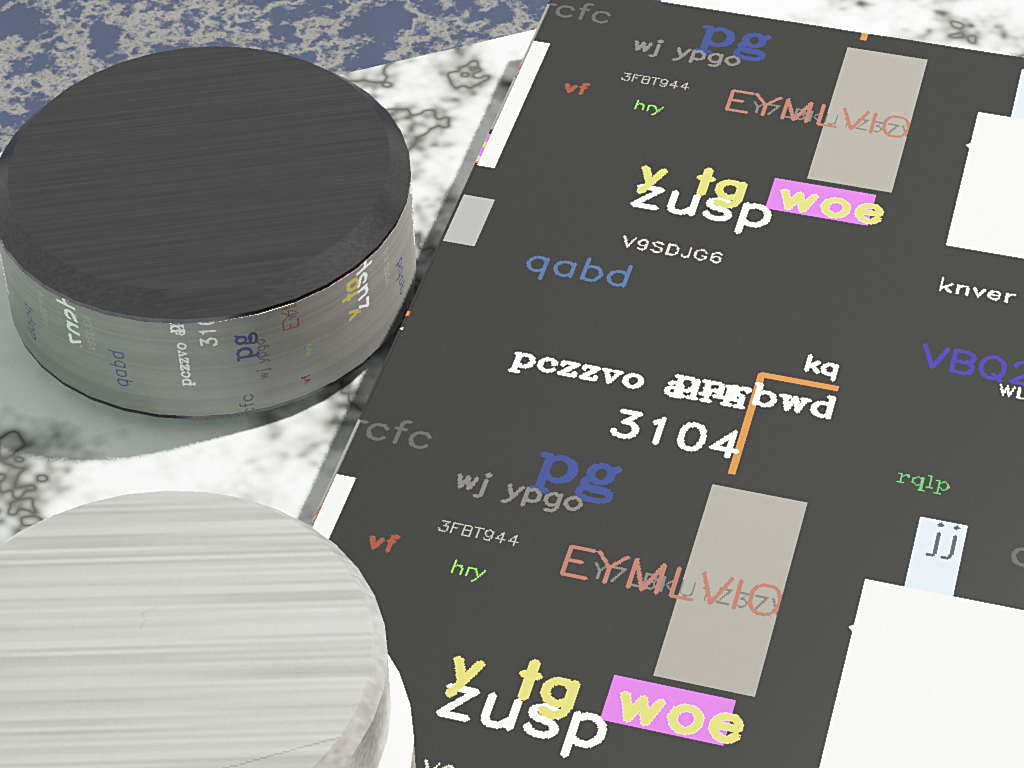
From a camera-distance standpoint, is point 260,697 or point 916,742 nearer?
point 260,697

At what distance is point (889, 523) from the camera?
46.5 centimetres

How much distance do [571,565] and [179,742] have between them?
139 mm

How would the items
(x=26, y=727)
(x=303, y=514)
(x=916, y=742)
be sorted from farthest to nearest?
1. (x=303, y=514)
2. (x=916, y=742)
3. (x=26, y=727)

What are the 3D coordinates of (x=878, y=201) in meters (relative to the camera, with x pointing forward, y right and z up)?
(0.529, 0.076, 0.038)

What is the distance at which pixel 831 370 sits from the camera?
0.49 meters

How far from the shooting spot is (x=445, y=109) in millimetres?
584

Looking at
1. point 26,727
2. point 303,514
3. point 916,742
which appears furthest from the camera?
point 303,514

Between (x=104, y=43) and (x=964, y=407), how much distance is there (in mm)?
1735

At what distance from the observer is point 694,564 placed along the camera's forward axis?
45.8 cm

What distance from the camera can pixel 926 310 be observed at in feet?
1.66

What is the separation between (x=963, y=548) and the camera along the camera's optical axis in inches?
18.12

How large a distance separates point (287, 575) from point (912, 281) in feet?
0.66

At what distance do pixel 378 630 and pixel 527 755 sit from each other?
90 millimetres

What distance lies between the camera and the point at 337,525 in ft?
1.53

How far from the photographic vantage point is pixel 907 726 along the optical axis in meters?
0.43

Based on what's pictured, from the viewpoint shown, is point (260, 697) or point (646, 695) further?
point (646, 695)

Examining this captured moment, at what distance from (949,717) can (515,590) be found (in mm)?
79

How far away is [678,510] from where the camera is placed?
0.47 meters

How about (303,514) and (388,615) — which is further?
(303,514)

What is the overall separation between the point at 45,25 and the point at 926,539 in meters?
1.79

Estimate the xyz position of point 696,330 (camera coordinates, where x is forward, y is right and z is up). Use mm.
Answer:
(502, 36, 10)

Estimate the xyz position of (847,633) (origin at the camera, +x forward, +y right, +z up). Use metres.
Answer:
(0.446, 0.058, -0.043)
